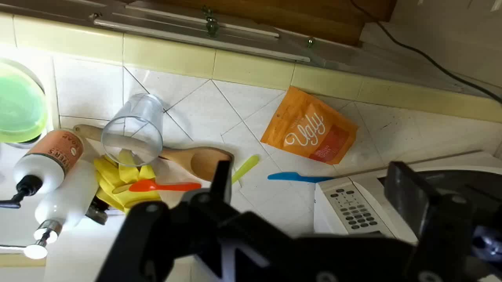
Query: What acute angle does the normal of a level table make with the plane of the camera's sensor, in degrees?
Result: 60
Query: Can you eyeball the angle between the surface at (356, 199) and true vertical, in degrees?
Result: 0
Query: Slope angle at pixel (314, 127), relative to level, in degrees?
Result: 28
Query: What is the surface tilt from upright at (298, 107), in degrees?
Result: 86
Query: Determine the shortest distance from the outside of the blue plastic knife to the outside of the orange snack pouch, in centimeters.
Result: 6.3
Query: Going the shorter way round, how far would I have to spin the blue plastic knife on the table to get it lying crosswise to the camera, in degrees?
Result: 10
